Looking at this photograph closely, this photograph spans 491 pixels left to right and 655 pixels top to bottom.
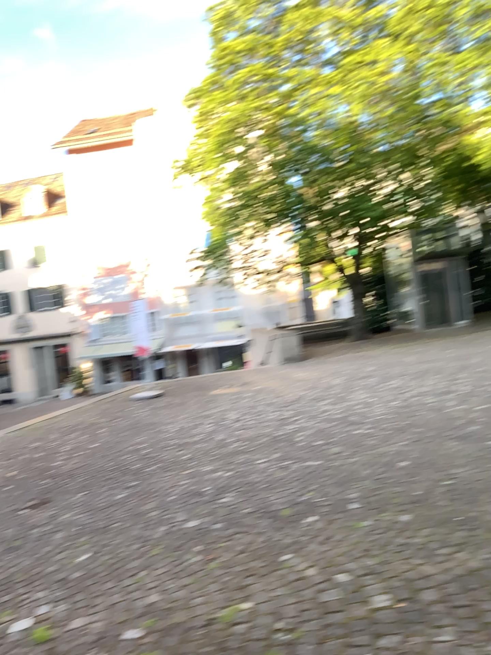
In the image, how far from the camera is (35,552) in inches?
150

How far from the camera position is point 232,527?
12.1ft

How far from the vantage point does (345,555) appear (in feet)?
9.81

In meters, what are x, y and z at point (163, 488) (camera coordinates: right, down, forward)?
(-0.72, 1.50, 4.86)

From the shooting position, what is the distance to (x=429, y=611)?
2328 millimetres

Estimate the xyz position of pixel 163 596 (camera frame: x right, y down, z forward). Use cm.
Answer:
(-42, 145, 285)

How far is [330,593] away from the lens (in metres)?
2.60

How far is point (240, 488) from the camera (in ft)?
14.9

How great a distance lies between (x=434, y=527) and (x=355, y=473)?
119 cm

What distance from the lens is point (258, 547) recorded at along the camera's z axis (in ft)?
10.8

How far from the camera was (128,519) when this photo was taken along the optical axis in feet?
13.9

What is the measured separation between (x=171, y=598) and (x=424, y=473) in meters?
2.14

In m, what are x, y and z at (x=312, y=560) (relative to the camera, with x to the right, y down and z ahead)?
(0.37, 1.32, 2.99)

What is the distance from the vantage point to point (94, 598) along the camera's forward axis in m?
2.95
